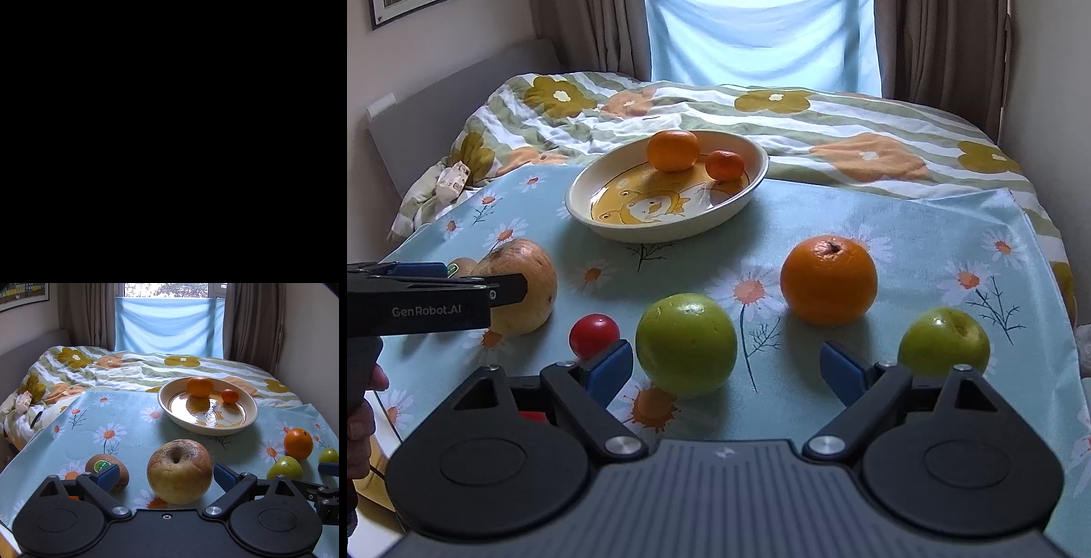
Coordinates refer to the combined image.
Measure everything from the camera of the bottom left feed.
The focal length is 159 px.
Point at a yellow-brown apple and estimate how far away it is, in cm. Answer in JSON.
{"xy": [180, 471], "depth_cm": 13.9}
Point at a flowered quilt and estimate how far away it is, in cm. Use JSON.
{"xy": [131, 369], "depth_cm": 97.3}
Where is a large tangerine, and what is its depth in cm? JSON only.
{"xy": [200, 386], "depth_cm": 31.8}
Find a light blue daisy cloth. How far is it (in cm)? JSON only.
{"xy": [119, 418], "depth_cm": 30.2}
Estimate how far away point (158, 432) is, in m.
0.272
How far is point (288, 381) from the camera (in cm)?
98.8
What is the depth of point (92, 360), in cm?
113.7
